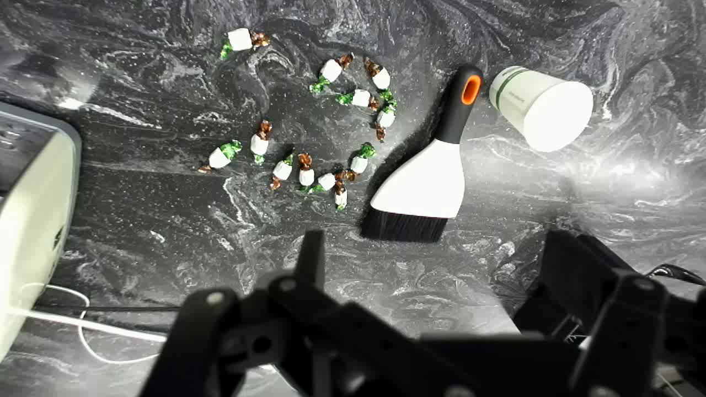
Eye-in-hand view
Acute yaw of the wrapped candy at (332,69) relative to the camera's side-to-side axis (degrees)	41 deg
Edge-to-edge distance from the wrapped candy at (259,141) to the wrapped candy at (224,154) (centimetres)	1.1 centimeters
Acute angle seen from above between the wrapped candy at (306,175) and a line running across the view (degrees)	82 deg
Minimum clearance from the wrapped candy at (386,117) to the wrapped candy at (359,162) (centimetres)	1.7 centimeters
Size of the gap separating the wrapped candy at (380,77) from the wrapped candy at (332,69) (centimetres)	2.0 centimeters
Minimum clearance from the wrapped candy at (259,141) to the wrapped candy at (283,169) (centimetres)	1.8 centimeters
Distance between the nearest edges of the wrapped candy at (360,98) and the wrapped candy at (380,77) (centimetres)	1.3 centimeters
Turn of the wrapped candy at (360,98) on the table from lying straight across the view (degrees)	16 deg
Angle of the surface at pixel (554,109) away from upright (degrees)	80 deg
